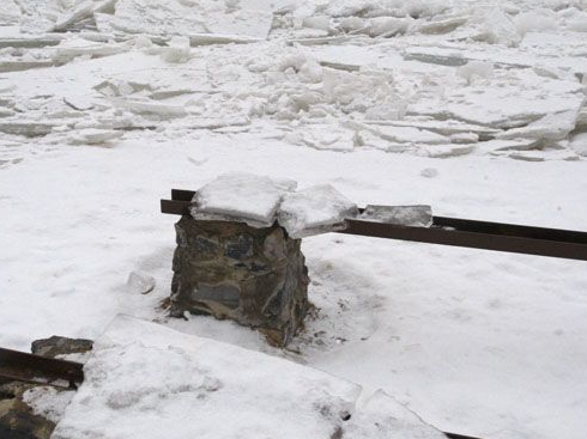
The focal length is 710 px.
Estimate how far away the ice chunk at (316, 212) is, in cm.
247.9
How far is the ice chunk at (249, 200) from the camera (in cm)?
249.8
